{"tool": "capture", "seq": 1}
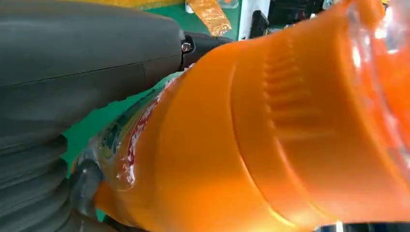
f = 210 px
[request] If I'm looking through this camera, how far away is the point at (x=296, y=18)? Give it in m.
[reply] 1.64
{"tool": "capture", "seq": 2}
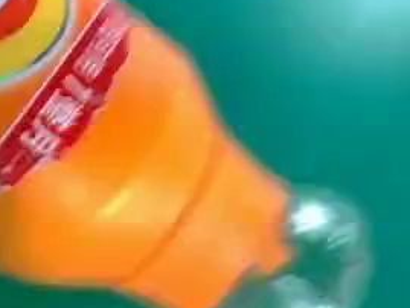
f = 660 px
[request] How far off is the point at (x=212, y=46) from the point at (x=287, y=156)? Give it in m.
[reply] 0.06
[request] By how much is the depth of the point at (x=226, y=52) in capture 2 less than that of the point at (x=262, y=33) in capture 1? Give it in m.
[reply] 0.73
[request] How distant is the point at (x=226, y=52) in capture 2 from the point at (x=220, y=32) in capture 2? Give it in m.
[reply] 0.01
